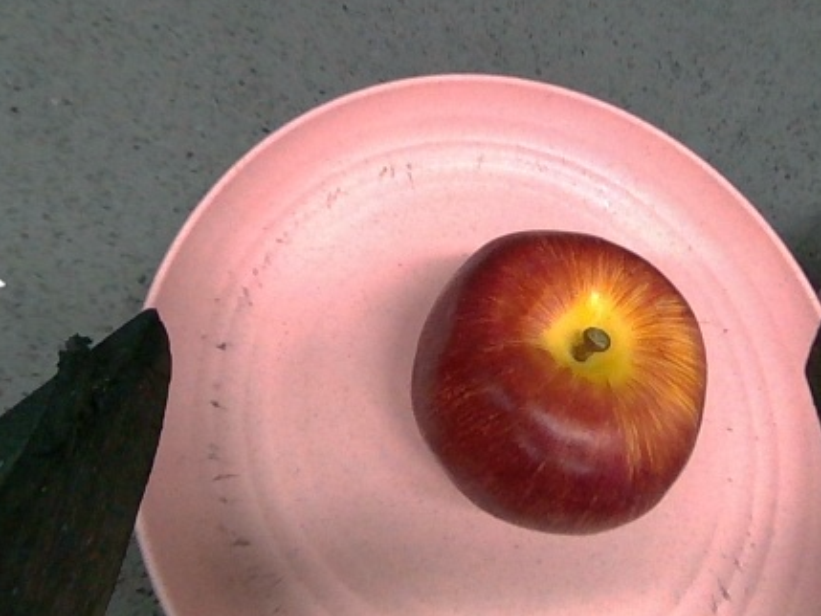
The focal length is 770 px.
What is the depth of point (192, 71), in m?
0.30
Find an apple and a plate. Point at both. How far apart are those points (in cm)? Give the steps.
Apple: at (557, 374), depth ≈ 18.3 cm
Plate: at (303, 521), depth ≈ 22.4 cm
Offset in the image plane ≈ 8.5 cm
Depth offset = 22.4 - 18.3 = 4.1 cm
Total distance = sqrt(offset in the image plane^2 + depth offset^2) = sqrt(8.5^2 + 4.1^2) = 9.4 cm
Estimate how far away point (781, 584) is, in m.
0.23
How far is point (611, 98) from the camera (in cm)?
32.7
